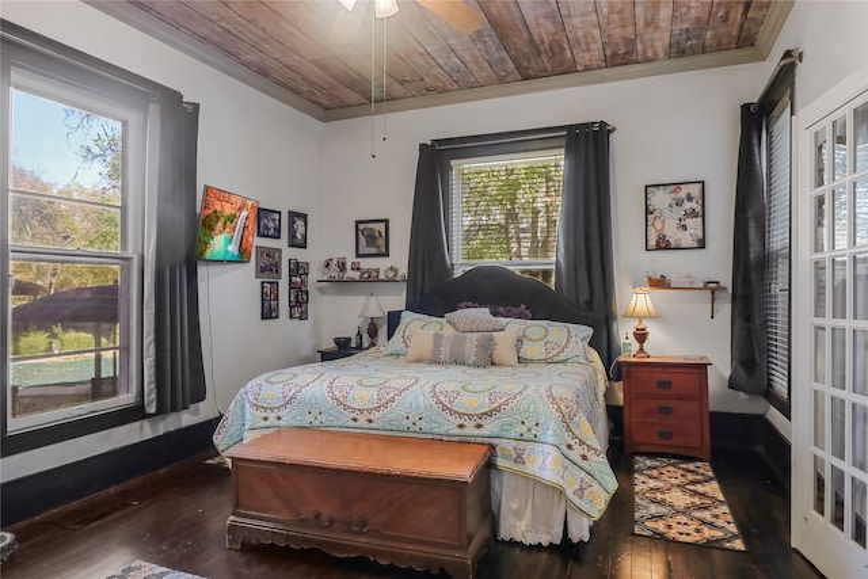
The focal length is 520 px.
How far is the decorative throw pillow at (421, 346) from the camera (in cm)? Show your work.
Endpoints: (420, 329), (420, 362)
Actual size ≈ 22.5 cm
Apparent size = 362 − 329 = 33 px
Distance = focal length × actual size ÷ apparent size = 520 × 22.5 ÷ 33 = 354.5 cm
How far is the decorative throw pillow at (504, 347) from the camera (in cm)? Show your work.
Endpoints: (509, 328), (508, 366)
Actual size ≈ 25.7 cm
Apparent size = √((509 − 508)² + (366 − 328)²) = 38 px
Distance = focal length × actual size ÷ apparent size = 520 × 25.7 ÷ 38 = 351.7 cm
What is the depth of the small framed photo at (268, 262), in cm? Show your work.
Endpoints: (268, 246), (268, 279)
Actual size ≈ 28.8 cm
Apparent size = 279 − 246 = 33 px
Distance = focal length × actual size ÷ apparent size = 520 × 28.8 ÷ 33 = 453.8 cm
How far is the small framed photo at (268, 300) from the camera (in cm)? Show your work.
Endpoints: (269, 280), (270, 320)
Actual size ≈ 34.3 cm
Apparent size = √((270 − 269)² + (320 − 280)²) = 40 px
Distance = focal length × actual size ÷ apparent size = 520 × 34.3 ÷ 40 = 445.9 cm
